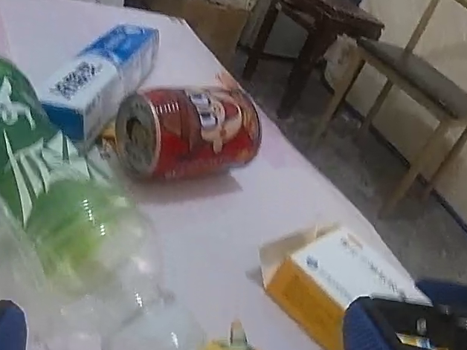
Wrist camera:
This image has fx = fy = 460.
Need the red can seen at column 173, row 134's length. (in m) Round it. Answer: about 0.11 metres
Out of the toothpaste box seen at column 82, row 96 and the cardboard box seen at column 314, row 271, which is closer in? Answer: the cardboard box
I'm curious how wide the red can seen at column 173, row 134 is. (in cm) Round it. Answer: about 6 centimetres
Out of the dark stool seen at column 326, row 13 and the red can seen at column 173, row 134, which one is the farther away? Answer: the dark stool
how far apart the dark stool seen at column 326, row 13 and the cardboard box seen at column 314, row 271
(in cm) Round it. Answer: about 134 centimetres
